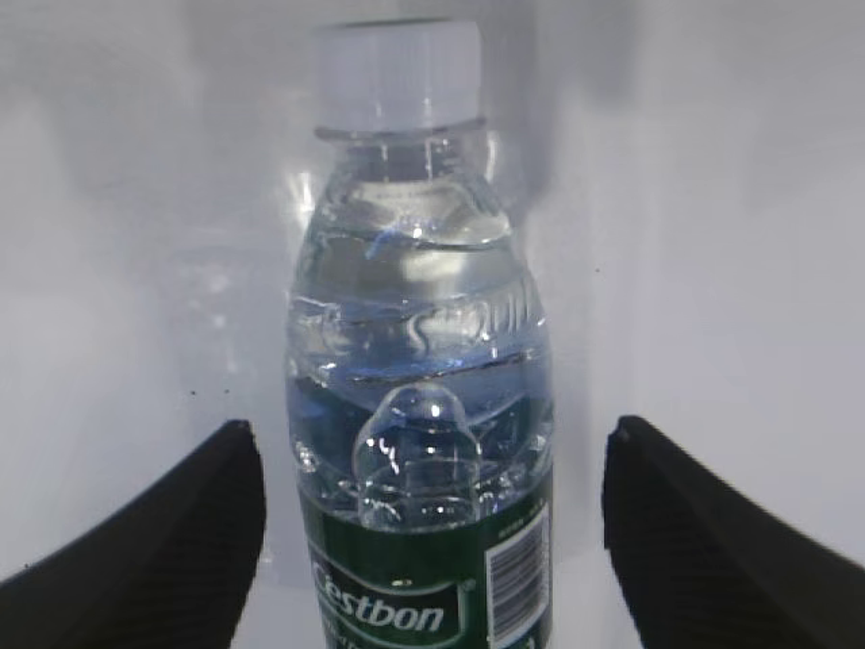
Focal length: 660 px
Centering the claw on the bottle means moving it 2 millimeters to the left and 7 millimeters up.
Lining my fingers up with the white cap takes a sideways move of 4 millimeters to the left.
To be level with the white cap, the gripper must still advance 64 millimeters.
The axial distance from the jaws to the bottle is 12 millimeters.
